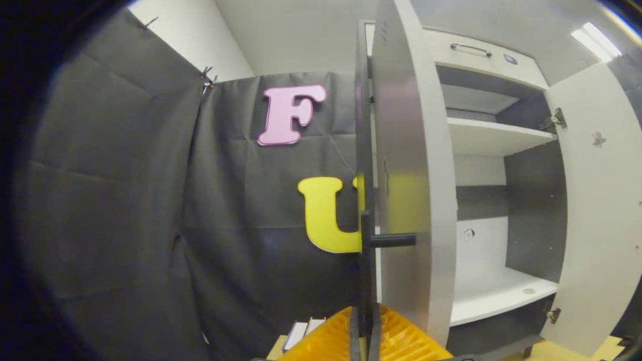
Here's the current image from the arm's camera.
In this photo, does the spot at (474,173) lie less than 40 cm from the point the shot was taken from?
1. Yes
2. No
2
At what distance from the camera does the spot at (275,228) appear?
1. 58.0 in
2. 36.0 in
2
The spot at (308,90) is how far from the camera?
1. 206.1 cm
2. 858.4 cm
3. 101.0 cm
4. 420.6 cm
3
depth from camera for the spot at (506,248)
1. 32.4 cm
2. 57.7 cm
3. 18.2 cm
2
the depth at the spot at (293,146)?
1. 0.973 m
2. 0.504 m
1
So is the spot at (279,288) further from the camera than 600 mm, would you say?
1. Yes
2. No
1
